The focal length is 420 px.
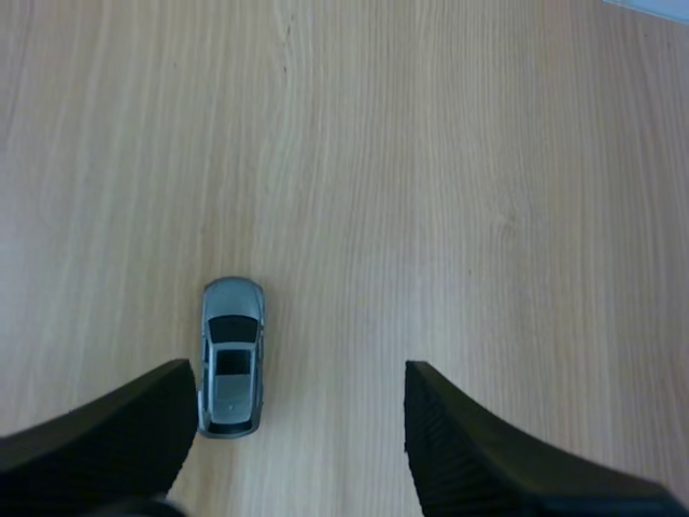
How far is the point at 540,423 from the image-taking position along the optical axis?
0.750 ft

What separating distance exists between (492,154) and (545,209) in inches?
1.82

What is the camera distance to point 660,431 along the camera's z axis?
0.816 feet

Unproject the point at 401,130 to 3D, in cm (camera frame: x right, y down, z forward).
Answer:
(3.0, -7.3, 23.1)

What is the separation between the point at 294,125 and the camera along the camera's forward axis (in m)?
0.215

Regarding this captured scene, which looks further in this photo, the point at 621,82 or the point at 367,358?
the point at 621,82

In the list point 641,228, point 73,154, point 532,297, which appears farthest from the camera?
point 641,228

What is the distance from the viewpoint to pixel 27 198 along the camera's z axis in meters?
0.179

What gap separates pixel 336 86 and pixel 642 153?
211 millimetres

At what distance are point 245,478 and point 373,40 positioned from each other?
23.6 centimetres

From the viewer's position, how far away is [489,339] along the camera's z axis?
0.227 meters

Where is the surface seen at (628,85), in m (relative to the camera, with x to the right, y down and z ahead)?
(0.192, -0.121, 0.282)

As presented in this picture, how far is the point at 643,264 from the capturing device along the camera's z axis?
0.864 ft

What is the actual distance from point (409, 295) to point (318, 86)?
121 millimetres

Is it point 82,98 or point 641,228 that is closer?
point 82,98

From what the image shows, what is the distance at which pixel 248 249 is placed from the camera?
0.657ft

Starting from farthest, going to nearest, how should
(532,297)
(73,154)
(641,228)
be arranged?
1. (641,228)
2. (532,297)
3. (73,154)

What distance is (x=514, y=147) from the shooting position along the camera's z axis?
0.250m

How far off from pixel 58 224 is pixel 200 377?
0.091 meters

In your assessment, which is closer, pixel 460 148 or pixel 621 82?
pixel 460 148

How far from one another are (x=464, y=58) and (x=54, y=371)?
26.7 centimetres

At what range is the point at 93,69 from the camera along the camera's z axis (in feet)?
0.634

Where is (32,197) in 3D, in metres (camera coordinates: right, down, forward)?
(-0.137, -0.028, 0.179)
